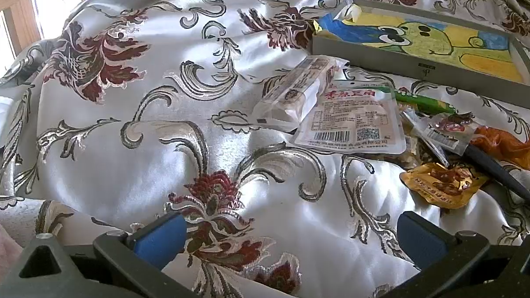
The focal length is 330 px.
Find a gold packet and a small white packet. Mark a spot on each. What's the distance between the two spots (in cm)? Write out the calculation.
Gold packet: pixel (449, 188), depth ≈ 26.7 cm
Small white packet: pixel (354, 117), depth ≈ 31.5 cm
Gap across the image ≈ 10.3 cm
Depth gap = 31.5 - 26.7 = 4.8 cm
Straight-line distance = √(gap across the image² + depth gap²) = √(10.3² + 4.8²) = 11.4 cm
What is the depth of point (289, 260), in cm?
18.7
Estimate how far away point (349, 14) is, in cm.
60.6
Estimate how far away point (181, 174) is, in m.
0.234
